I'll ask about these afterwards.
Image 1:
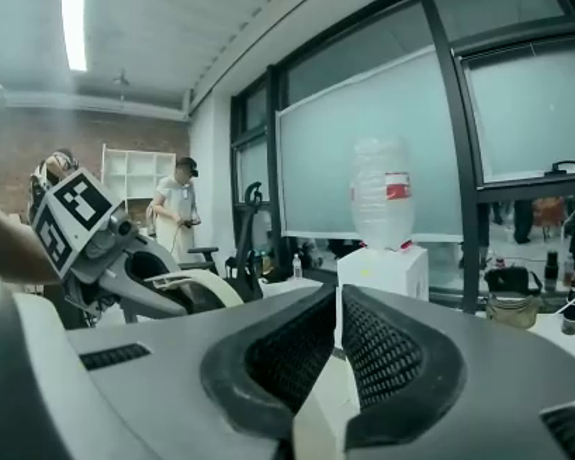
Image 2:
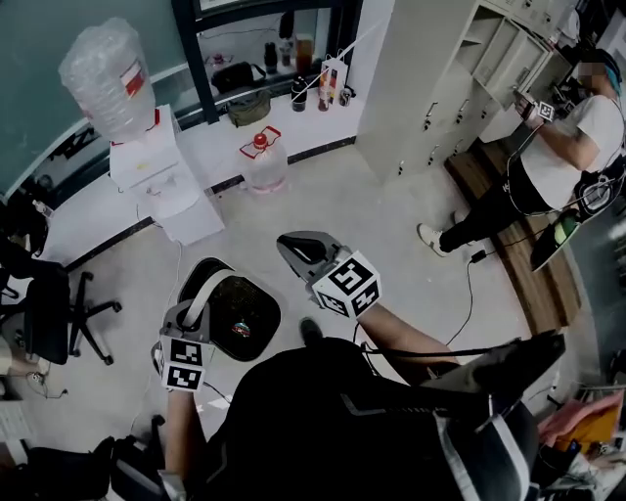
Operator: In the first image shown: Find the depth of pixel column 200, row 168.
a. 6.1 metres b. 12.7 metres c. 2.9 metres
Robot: c.
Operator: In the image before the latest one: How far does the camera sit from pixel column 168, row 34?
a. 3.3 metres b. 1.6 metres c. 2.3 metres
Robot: b.
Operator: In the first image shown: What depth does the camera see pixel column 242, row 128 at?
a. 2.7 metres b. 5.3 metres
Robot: a.
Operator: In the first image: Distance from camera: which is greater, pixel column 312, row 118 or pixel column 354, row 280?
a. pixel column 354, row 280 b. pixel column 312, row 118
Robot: b.
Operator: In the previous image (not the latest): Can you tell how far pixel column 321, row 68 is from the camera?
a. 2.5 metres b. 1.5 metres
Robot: b.
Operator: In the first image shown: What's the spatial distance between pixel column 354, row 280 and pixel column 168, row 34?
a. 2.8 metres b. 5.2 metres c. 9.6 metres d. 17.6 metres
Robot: a.
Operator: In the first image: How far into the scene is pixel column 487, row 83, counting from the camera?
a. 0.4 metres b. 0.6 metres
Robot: b.
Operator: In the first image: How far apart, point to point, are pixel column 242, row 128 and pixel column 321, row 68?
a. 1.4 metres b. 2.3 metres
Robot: a.
